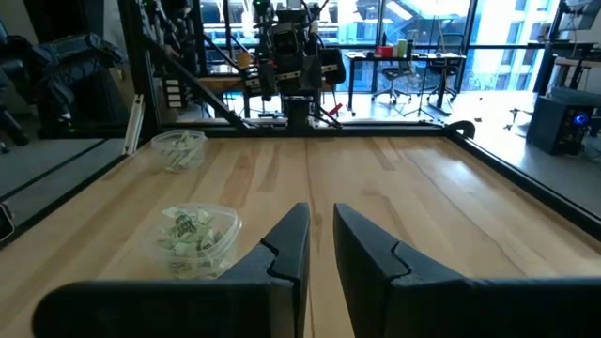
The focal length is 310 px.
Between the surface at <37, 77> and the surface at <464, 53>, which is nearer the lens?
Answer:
the surface at <37, 77>
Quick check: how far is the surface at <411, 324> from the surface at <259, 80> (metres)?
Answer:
0.553 meters
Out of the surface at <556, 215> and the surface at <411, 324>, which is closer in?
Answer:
the surface at <411, 324>
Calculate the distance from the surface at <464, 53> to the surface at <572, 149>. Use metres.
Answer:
1.733 meters
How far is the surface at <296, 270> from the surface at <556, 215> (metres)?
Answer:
0.518 meters
